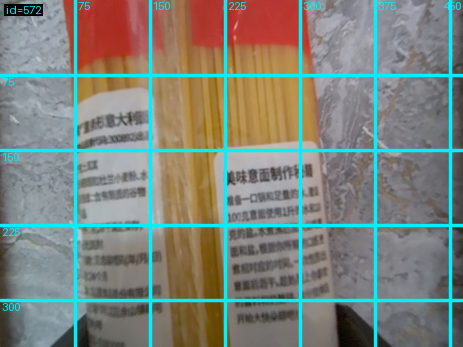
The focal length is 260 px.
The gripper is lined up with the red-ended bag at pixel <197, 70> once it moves 0.2 in left and 3.1 in up.
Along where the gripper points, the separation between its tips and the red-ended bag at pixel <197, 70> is 0.6 in.
